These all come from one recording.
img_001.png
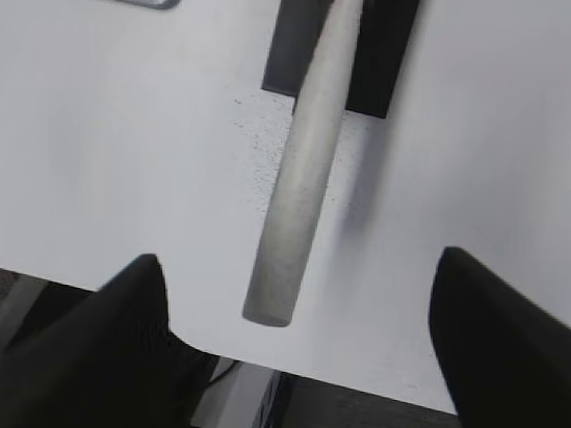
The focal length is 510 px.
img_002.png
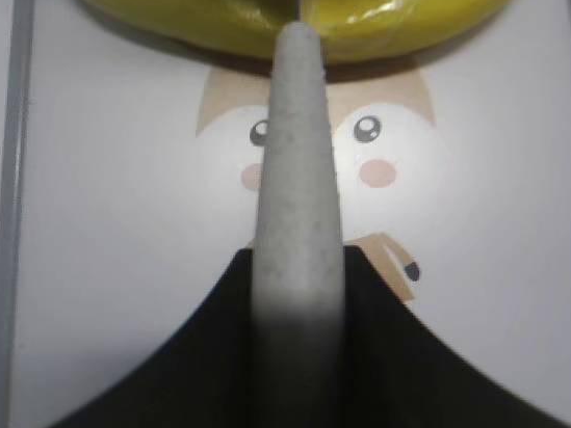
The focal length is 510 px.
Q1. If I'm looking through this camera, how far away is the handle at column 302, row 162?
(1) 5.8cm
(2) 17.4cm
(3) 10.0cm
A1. (3) 10.0cm

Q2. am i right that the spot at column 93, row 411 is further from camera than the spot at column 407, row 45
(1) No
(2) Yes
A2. (1) No

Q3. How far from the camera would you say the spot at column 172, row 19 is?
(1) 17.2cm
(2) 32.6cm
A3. (1) 17.2cm

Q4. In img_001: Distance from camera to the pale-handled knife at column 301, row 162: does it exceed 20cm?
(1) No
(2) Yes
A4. (1) No

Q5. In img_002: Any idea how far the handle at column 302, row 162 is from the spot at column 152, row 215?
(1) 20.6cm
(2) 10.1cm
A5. (2) 10.1cm

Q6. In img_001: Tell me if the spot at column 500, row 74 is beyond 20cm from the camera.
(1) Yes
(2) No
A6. (1) Yes

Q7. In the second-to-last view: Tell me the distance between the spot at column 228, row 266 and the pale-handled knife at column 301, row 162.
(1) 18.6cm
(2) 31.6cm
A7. (1) 18.6cm

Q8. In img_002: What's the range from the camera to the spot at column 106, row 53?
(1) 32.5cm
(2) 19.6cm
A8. (2) 19.6cm

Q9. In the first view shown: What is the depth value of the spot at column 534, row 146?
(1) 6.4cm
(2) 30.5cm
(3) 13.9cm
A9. (2) 30.5cm

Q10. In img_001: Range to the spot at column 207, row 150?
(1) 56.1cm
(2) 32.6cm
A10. (2) 32.6cm

